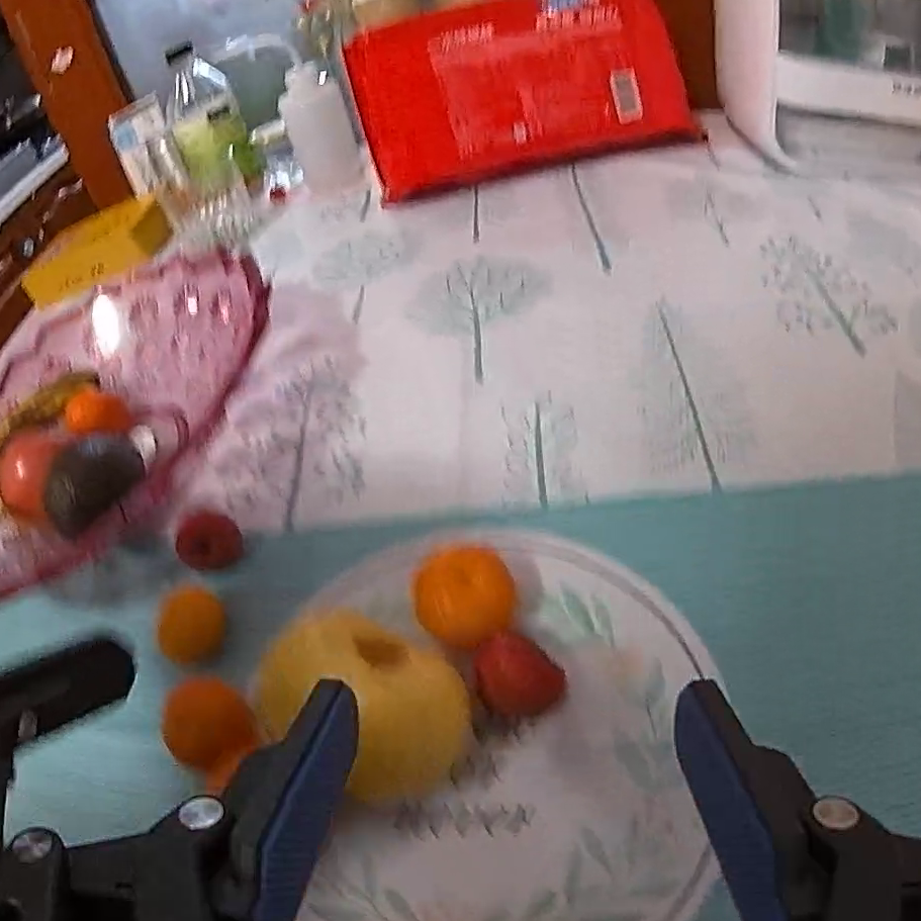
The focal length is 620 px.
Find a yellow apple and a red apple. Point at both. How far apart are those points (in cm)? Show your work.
Yellow apple: at (409, 692), depth ≈ 18.7 cm
Red apple: at (516, 678), depth ≈ 21.1 cm
Offset across the image ≈ 3.3 cm
Depth offset = 21.1 - 18.7 = 2.4 cm
Distance = sqrt(offset across the image^2 + depth offset^2) = sqrt(3.3^2 + 2.4^2) = 4.1 cm
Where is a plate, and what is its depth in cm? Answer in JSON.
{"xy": [561, 860], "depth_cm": 19.9}
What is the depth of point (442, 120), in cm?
41.4
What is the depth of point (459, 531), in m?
0.28
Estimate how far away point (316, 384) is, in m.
0.35
